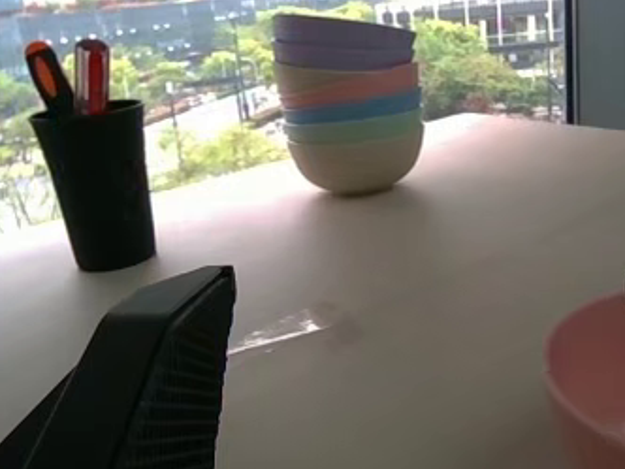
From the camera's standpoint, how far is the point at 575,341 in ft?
0.968

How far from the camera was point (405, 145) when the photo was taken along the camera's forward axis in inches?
26.30

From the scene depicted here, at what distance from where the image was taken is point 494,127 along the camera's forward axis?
0.845 metres

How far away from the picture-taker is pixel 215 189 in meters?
0.752

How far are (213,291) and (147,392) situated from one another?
0.088 ft

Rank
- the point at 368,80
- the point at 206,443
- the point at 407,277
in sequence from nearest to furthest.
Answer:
the point at 206,443
the point at 407,277
the point at 368,80

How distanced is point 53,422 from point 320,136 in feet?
1.938

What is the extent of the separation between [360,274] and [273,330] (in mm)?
91

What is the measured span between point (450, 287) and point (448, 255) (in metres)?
0.055

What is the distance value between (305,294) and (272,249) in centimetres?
10.2

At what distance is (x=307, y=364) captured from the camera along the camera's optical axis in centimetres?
38.4

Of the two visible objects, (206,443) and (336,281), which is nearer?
(206,443)

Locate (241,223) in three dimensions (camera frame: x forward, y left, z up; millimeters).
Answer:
(642, 59, 10)

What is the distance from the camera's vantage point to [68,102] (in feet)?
1.799

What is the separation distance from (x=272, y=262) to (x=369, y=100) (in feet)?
0.598

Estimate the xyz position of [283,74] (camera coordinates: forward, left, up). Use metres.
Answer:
(0.651, 0.024, 0.139)

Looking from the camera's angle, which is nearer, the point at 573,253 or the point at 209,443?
the point at 209,443

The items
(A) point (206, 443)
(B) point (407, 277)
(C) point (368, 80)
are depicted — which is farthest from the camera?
(C) point (368, 80)

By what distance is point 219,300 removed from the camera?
98mm

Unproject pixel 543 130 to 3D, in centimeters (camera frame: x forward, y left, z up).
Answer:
(81.3, -25.6, 11.5)

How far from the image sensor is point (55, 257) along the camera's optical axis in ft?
1.979

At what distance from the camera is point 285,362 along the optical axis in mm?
387
